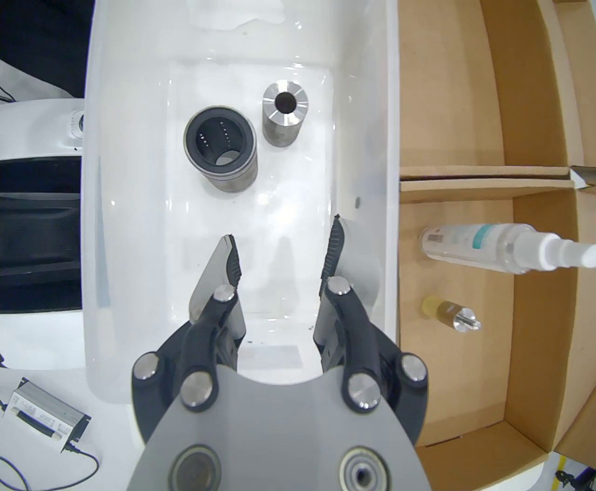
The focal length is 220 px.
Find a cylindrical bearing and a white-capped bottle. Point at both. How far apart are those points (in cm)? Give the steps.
Cylindrical bearing: pixel (220, 138), depth: about 18.9 cm
White-capped bottle: pixel (508, 248), depth: about 15.6 cm
Gap in the image plane: about 24.1 cm
Depth gap = 18.9 - 15.6 = 3.3 cm
Distance = sqrt(gap in the image plane^2 + depth gap^2) = sqrt(24.1^2 + 3.3^2) = 24.3 cm
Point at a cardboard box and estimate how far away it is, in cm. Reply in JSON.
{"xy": [493, 122], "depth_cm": 25.5}
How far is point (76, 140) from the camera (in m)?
0.401
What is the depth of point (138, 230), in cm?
18.0
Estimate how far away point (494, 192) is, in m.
0.209
